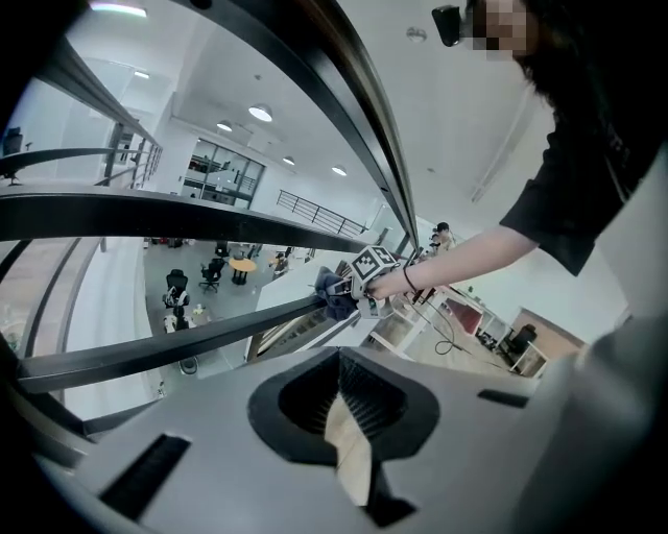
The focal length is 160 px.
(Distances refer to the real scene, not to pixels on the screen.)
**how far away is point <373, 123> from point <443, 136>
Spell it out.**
Four hundred twenty-six centimetres.

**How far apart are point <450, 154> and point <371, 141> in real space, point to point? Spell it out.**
Four hundred sixty-seven centimetres.

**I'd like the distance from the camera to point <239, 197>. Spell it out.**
Seven hundred ten centimetres.

